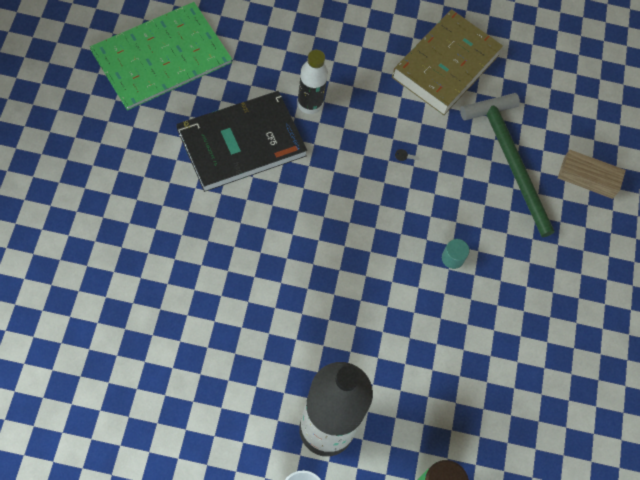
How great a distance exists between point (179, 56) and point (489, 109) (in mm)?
588

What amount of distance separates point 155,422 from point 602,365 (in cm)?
75.4

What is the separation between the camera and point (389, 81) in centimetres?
182.5

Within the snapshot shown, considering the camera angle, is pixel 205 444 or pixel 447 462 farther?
pixel 205 444

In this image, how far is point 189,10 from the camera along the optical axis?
1.837m

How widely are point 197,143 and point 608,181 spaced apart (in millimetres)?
746

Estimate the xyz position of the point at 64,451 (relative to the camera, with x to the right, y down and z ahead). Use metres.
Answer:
(-0.399, 0.330, 1.497)

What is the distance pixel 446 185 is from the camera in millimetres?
1745

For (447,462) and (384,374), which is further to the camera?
(384,374)

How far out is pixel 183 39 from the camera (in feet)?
5.936

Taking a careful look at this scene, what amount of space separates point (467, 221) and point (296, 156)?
32.9cm

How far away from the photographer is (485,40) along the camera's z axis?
6.041ft

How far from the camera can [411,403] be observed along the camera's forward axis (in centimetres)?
157.5

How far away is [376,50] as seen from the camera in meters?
1.851

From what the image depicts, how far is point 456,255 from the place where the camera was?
164.5 centimetres

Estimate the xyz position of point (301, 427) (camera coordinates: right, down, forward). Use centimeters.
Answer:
(-2.9, 29.3, 149.9)

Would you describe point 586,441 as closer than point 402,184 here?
Yes
